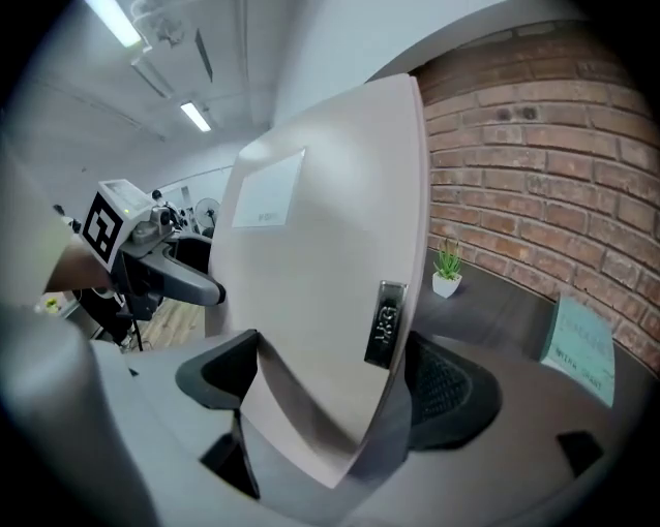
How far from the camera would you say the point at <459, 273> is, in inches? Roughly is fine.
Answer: approx. 15 in
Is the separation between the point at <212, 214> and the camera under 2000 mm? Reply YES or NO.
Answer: NO
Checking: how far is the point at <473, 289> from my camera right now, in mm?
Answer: approx. 312 mm
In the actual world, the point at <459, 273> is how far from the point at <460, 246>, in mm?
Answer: approx. 116 mm
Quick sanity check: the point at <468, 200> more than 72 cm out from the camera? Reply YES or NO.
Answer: NO
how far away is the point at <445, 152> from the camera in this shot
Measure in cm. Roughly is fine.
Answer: approx. 38 cm
